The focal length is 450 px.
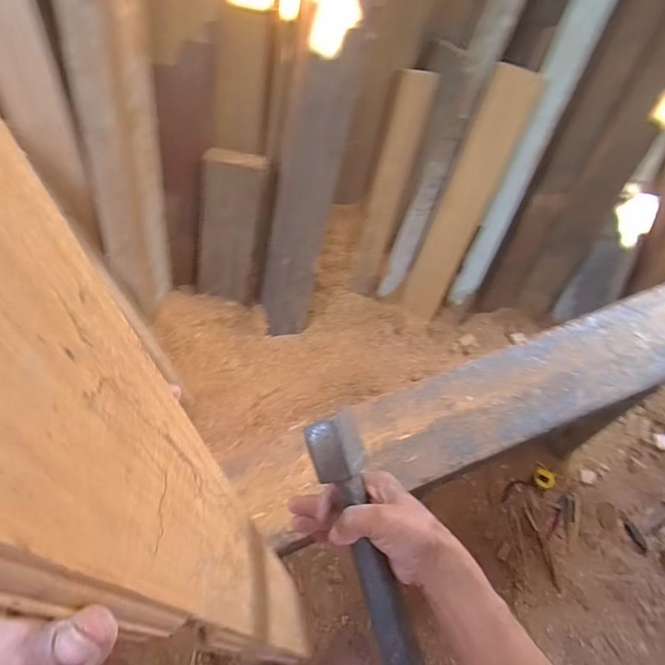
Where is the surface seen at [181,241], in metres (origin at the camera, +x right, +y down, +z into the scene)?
(-0.348, -0.208, 1.028)

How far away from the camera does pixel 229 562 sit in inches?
13.17

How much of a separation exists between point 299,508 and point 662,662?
131.8 centimetres

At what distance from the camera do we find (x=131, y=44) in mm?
708

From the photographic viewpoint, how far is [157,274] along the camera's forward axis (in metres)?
0.993

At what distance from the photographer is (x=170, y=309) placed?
3.407 ft

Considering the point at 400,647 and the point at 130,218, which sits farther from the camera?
the point at 130,218

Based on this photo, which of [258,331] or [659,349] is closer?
[659,349]

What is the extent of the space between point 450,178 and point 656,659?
4.503 ft

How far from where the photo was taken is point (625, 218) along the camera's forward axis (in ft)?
3.972

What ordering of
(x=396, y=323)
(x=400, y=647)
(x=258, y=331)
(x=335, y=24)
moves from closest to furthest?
(x=400, y=647), (x=335, y=24), (x=258, y=331), (x=396, y=323)

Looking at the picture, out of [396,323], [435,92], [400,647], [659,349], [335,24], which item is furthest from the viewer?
[396,323]

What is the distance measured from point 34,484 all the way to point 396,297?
4.219 feet

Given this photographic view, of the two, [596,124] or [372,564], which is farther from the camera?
[596,124]

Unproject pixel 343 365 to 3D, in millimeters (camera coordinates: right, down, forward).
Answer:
(30, 89, 1213)

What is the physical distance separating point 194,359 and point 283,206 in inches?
16.91

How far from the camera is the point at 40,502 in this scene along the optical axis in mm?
125

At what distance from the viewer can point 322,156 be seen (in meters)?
0.927

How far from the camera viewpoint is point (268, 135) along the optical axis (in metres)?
0.938

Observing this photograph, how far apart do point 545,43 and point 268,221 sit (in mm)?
698

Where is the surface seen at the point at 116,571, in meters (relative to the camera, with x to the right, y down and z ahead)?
(-0.079, 0.087, 0.163)

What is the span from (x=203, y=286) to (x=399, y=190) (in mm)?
549

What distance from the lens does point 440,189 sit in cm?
117.9
